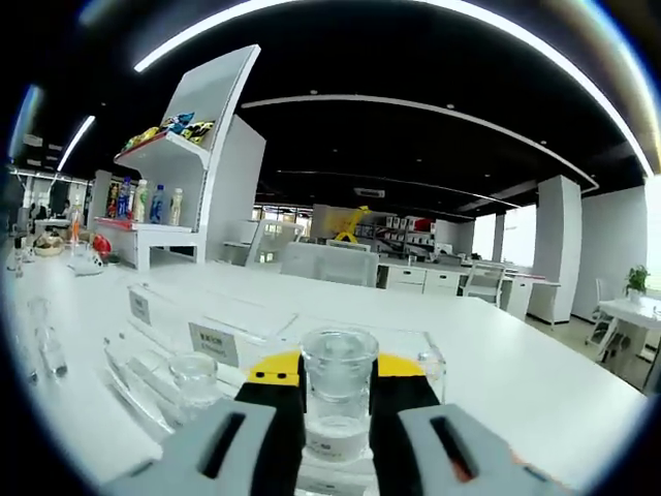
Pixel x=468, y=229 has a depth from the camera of 4973 millimeters.
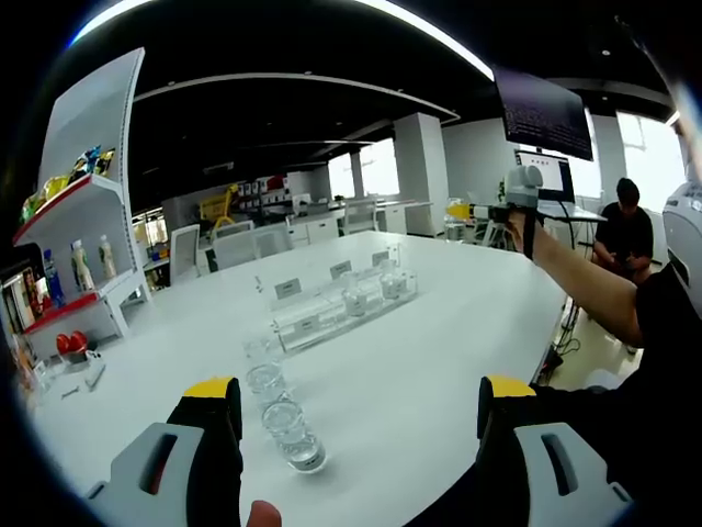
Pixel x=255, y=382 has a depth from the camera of 206 millimeters.
